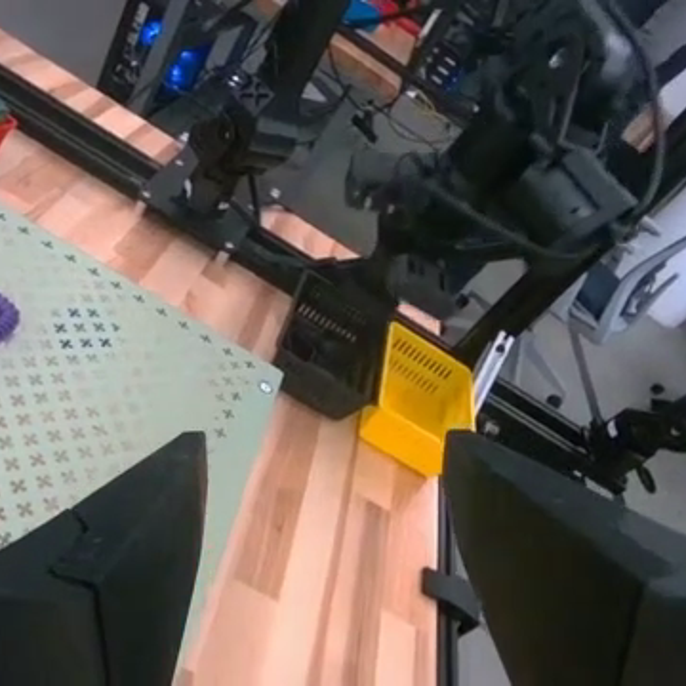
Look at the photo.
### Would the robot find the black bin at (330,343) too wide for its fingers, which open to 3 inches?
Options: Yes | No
Yes

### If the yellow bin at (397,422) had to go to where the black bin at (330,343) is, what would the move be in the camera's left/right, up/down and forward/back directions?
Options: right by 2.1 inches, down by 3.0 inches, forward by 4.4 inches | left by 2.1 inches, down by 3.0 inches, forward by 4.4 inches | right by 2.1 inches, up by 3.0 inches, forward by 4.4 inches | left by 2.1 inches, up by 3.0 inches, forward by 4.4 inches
left by 2.1 inches, up by 3.0 inches, forward by 4.4 inches

